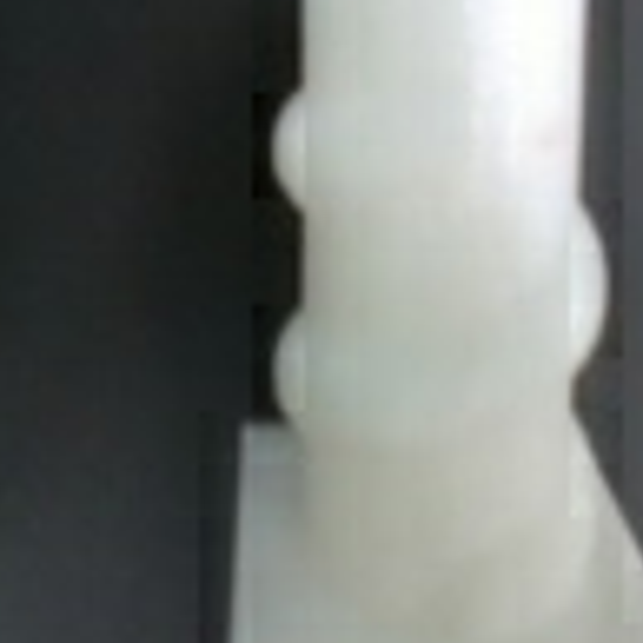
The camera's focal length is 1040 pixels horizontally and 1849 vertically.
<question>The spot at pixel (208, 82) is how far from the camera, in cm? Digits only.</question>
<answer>10.7</answer>
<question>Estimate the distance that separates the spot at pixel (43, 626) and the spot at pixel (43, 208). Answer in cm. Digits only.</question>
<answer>2.6</answer>
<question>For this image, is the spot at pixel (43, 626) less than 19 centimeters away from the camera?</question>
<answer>yes</answer>
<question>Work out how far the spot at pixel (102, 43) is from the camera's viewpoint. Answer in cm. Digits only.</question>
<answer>10.6</answer>
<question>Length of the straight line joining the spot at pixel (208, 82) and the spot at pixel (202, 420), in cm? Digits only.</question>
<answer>2.1</answer>
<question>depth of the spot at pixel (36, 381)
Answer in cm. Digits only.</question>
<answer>11.2</answer>
